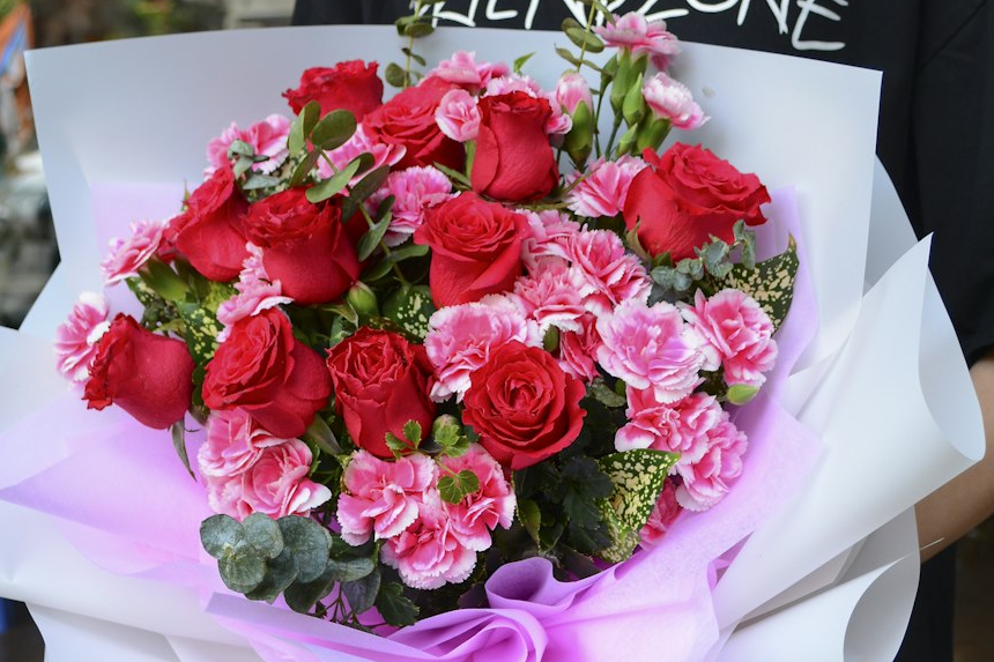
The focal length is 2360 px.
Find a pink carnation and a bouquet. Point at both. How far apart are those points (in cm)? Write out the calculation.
Pink carnation: at (256, 470), depth ≈ 124.6 cm
Bouquet: at (460, 470), depth ≈ 120.6 cm
Gap across the image ≈ 10.7 cm
Depth gap = 124.6 - 120.6 = 4.0 cm
Distance = √(gap across the image² + depth gap²) = √(10.7² + 4.0²) = 11.4 cm
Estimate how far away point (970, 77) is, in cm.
143.3
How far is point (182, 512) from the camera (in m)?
1.30
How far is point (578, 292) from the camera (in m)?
1.23
